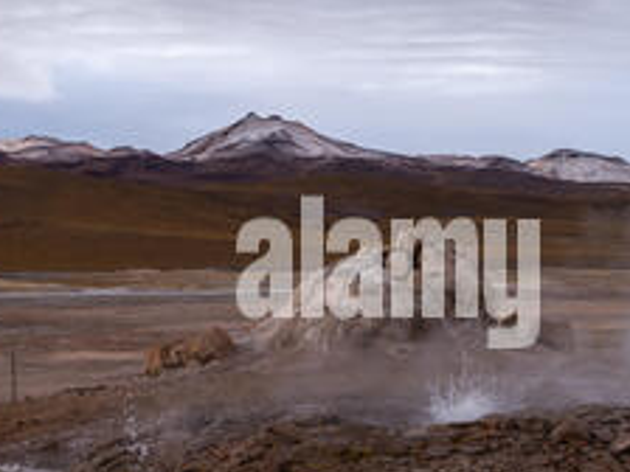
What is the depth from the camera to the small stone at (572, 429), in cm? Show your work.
Edge pixels: (550, 434), (589, 432)
Real size across the view ≈ 25.8 cm
Size in pixels = sqrt((589 - 550)^2 + (434 - 432)^2) = 39 px
Focal length ≈ 860 px
Distance from the camera = focal length * real size / size in pixels = 860 * 25.8 / 39 = 568.9 cm
